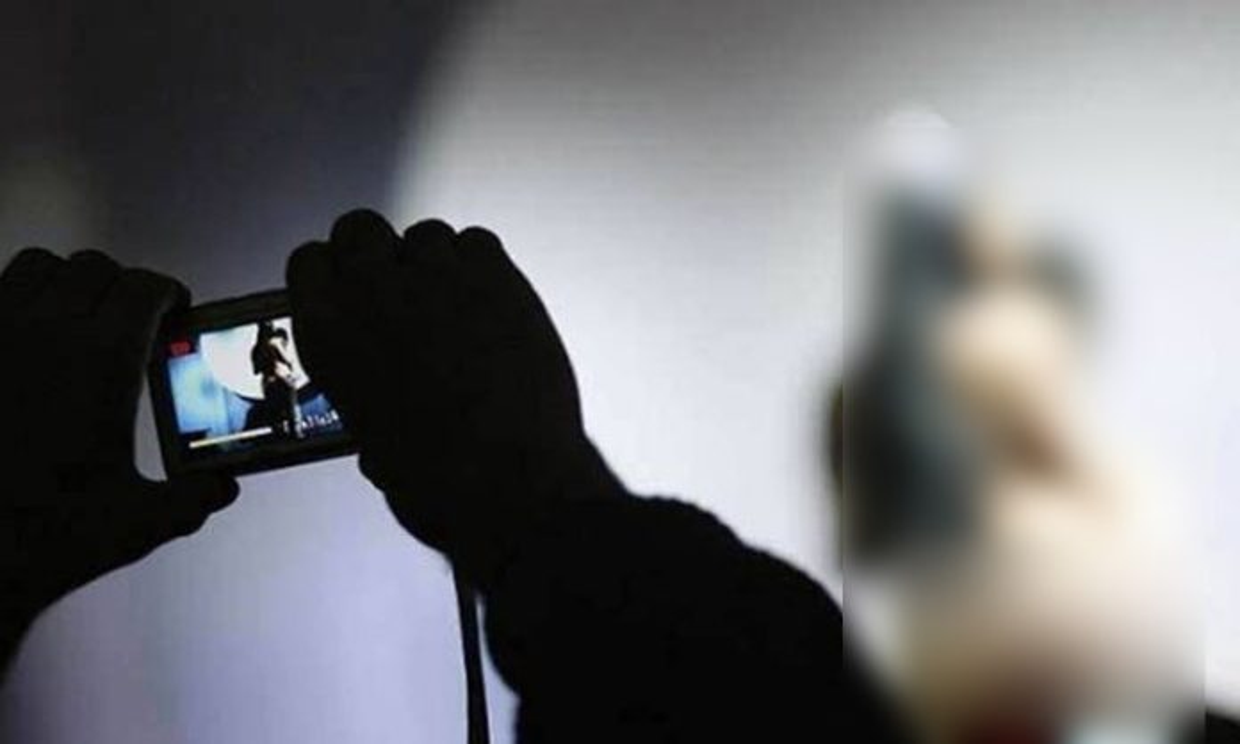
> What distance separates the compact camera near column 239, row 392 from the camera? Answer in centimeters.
Looking through the camera, the compact camera near column 239, row 392 is about 88.4 centimetres away.
